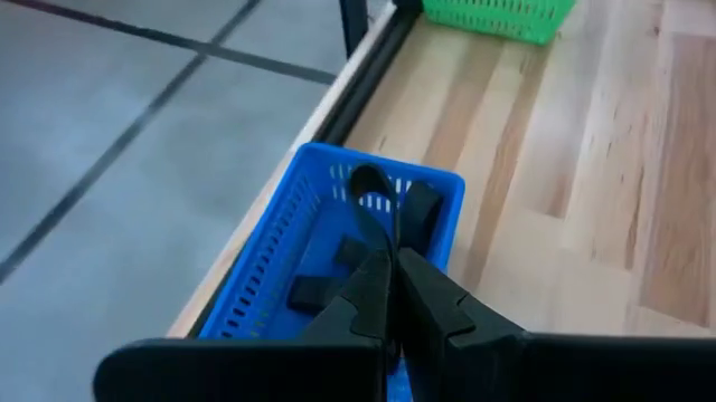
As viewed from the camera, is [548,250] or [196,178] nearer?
[548,250]

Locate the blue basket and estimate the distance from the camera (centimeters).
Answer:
[335, 241], 26.7 centimeters

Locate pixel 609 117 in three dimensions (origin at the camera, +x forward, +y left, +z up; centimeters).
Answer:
(30.4, -21.1, 7.3)

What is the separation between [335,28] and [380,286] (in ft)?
6.421

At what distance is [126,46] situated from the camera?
1943mm

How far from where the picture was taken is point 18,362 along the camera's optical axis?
3.734 ft

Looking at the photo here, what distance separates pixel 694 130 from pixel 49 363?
1598mm

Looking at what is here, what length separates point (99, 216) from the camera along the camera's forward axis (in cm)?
139.3

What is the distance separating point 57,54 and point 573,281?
265.5cm

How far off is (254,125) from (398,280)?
5.120 ft

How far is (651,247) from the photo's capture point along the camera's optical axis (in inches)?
9.70

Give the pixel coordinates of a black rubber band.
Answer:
[385,195]

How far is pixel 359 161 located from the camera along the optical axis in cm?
24.1

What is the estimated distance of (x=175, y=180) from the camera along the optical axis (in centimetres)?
144.0

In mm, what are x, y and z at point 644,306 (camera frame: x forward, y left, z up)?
(228, -181, -65)

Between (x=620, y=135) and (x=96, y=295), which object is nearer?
(x=620, y=135)

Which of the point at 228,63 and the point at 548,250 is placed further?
the point at 228,63

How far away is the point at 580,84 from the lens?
32.6 centimetres

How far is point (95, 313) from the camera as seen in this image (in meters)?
1.191
